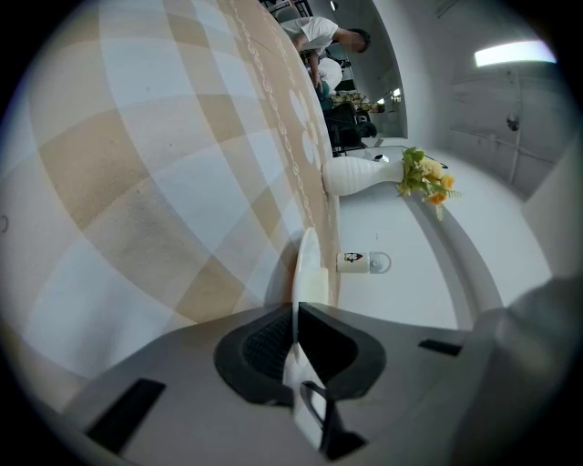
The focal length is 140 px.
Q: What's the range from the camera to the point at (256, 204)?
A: It's roughly 9.4 cm from the lens.
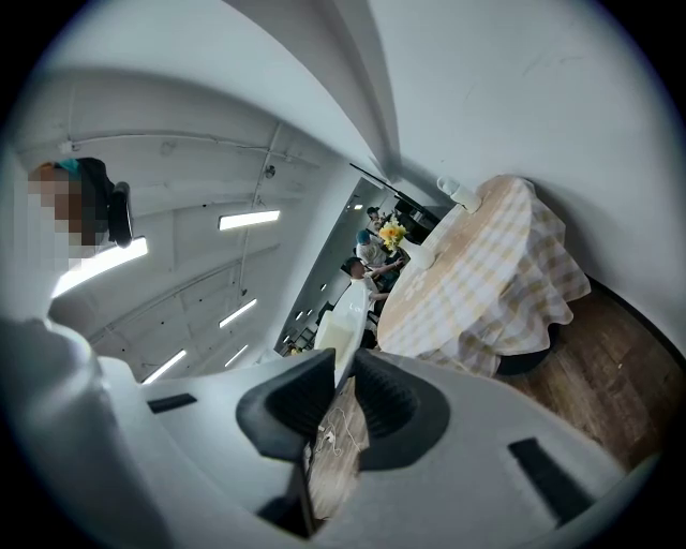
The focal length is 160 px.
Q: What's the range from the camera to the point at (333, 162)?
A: It's roughly 267.8 cm from the lens.
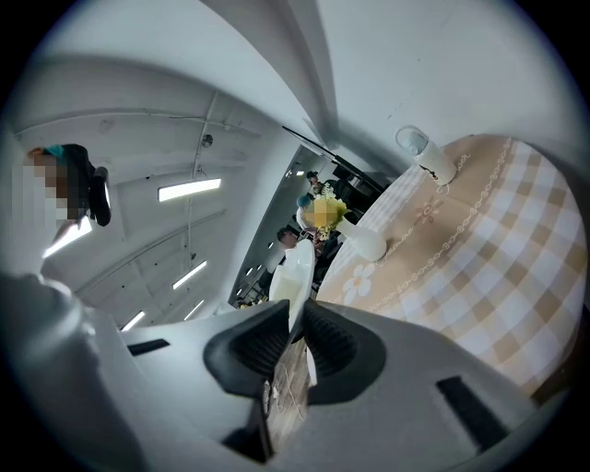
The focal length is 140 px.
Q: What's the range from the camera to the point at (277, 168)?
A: It's roughly 260.8 cm from the lens.
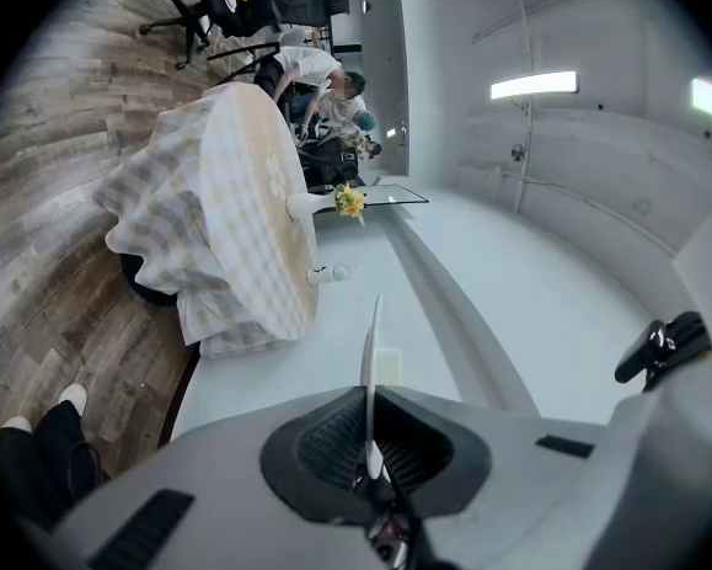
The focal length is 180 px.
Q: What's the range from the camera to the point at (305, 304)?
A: It's roughly 82.2 cm from the lens.
